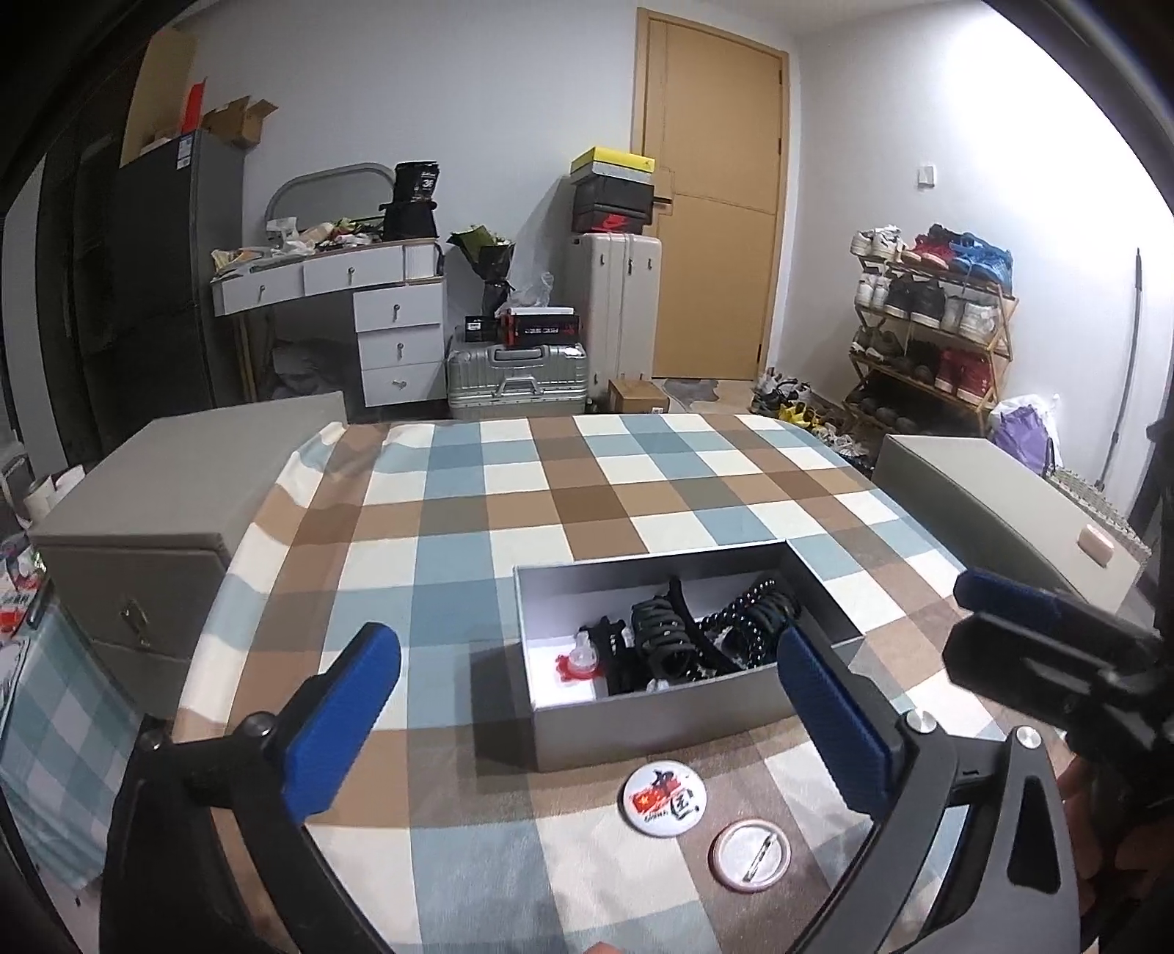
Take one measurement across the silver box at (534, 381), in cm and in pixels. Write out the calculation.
Real size: about 47.2 cm
Edges: (447, 381), (586, 381)
Size in the image = 586 - 447 = 139 px
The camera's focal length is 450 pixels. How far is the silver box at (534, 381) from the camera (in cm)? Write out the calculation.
Distance = focal length * real size / size in the image = 450 * 47.2 / 139 = 152.8 cm
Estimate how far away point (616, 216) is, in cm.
152.2
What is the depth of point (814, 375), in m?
2.136
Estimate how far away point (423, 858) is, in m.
0.153
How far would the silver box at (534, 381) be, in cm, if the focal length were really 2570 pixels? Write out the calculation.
Distance = focal length * real size / size in the image = 2570 * 47.2 / 139 = 872.7 cm
